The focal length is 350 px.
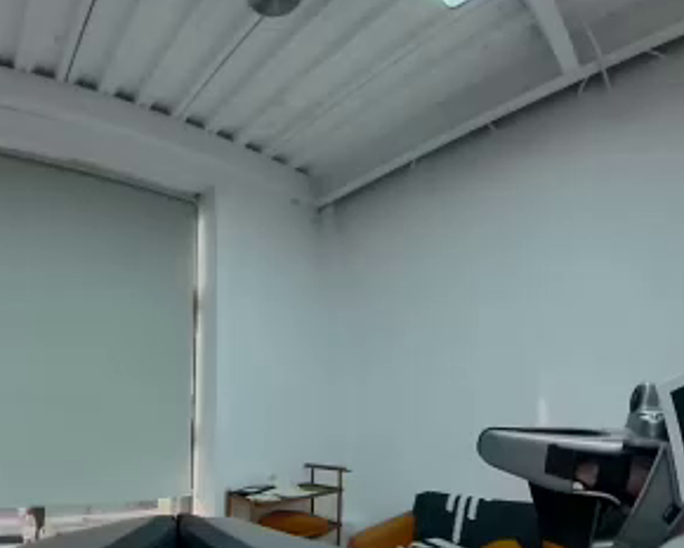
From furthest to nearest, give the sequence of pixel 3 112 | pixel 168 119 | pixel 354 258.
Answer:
pixel 354 258 → pixel 168 119 → pixel 3 112

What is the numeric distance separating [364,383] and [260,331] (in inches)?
36.22

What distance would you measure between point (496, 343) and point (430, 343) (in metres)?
0.437

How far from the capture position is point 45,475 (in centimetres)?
119.7

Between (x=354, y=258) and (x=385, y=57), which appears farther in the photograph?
(x=354, y=258)

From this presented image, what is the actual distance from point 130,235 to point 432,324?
2.122 meters

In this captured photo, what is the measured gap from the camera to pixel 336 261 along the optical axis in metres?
3.247

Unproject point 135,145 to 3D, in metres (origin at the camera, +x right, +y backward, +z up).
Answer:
(-1.236, -2.029, 0.892)

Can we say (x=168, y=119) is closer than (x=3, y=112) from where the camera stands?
No

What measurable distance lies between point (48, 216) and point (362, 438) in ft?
8.734

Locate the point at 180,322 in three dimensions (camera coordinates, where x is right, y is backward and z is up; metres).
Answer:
(-1.026, -2.166, -0.302)

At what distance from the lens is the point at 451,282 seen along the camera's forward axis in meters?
2.637

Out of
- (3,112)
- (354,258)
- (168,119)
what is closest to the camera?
(3,112)

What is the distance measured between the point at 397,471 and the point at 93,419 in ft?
6.741

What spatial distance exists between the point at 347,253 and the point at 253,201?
914 mm

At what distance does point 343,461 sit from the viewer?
264.5cm

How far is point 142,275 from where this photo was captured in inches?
80.24

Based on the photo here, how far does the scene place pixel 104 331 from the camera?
1.721m

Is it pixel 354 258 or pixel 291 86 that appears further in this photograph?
pixel 354 258

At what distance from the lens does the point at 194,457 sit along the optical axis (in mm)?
1954

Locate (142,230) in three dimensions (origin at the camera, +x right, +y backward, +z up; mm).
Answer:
(-1271, -2136, 334)

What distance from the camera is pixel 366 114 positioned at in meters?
2.689

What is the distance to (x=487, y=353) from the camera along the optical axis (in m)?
2.371
